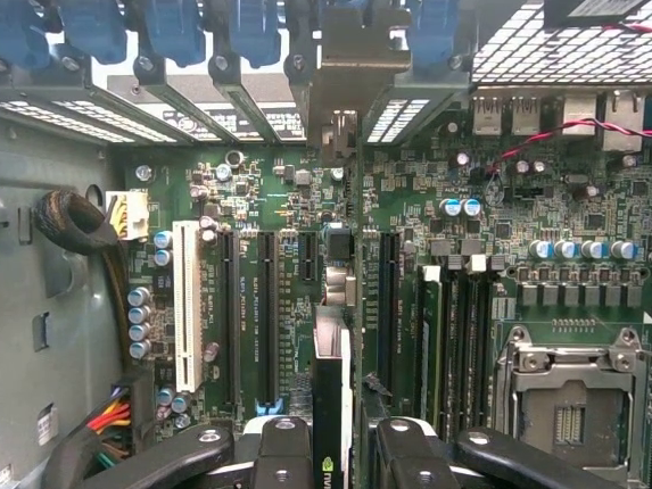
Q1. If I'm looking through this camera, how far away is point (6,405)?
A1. 15.5 centimetres.

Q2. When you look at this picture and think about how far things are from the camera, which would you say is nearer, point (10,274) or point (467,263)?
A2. Point (10,274).

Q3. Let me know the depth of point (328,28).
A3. 10.4 centimetres.

